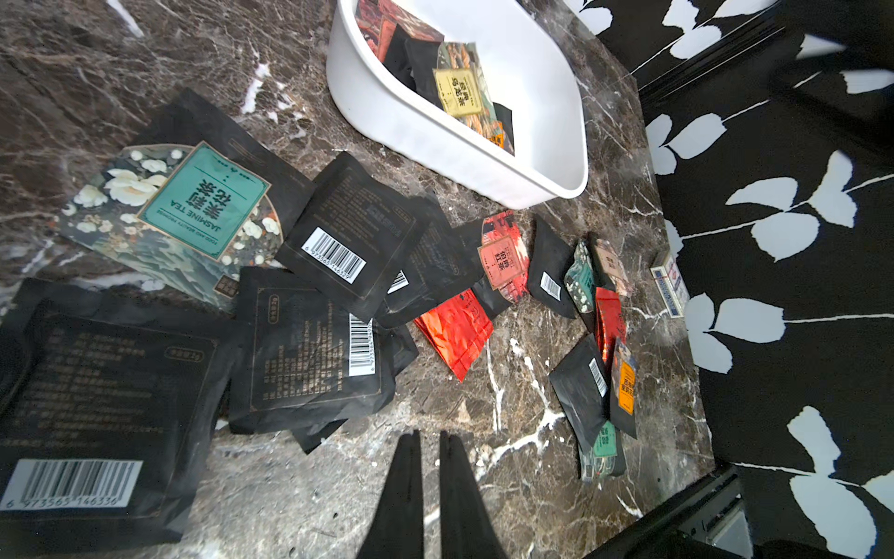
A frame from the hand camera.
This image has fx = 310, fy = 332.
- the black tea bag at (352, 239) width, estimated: 2.7 inches
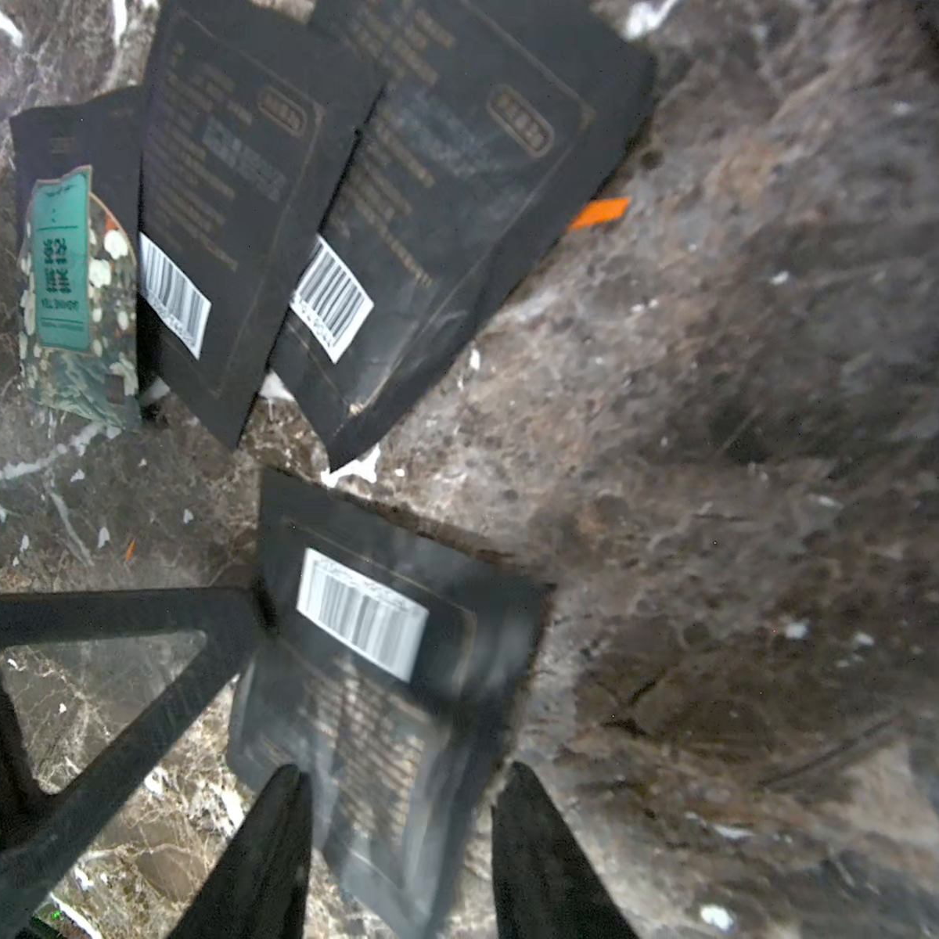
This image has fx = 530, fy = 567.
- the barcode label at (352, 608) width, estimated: 0.7 inches
